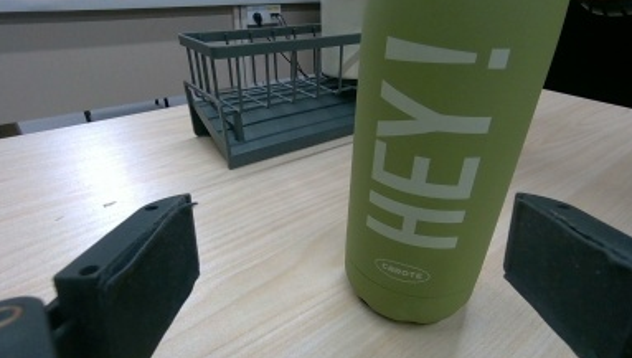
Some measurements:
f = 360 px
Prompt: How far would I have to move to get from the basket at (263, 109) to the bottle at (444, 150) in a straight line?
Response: 27.0 cm

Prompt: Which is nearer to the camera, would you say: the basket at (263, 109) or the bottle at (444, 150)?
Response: The bottle

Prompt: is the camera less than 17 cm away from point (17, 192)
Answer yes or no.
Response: No

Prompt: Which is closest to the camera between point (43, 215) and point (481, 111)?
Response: Point (481, 111)

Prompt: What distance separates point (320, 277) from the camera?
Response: 20.5 cm

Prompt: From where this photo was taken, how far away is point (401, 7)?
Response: 11.1 cm

